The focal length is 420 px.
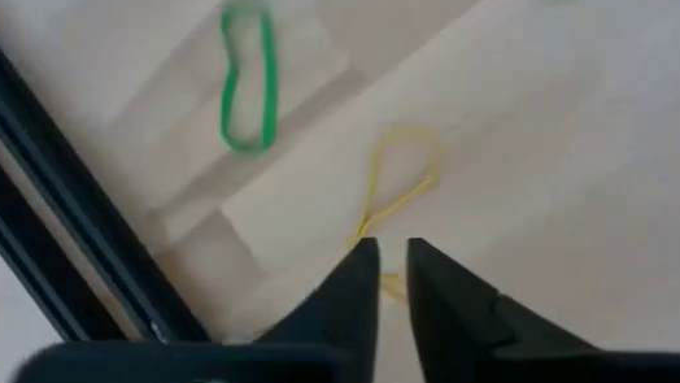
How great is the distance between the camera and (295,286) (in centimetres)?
22.8

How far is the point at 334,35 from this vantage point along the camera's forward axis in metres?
0.20

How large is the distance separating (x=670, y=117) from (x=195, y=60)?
0.716 feet

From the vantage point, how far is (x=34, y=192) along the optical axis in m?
0.26

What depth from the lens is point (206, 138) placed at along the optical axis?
0.732 ft

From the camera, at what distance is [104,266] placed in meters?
0.24

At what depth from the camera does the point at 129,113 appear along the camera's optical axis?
23.2cm

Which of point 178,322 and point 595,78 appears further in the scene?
point 178,322

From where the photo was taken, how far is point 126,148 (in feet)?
0.78

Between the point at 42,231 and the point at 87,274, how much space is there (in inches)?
1.57

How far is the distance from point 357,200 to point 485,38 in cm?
9.4

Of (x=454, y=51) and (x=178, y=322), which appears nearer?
(x=454, y=51)

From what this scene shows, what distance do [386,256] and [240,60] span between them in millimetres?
122

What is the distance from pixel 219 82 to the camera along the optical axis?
0.21m

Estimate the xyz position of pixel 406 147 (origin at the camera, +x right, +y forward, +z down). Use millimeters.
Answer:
(32, 198, -21)

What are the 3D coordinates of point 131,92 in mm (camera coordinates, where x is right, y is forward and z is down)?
(-114, 229, -54)

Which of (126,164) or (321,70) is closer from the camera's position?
(321,70)

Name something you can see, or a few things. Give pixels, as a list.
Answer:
- thin yellow rubber band (400, 179)
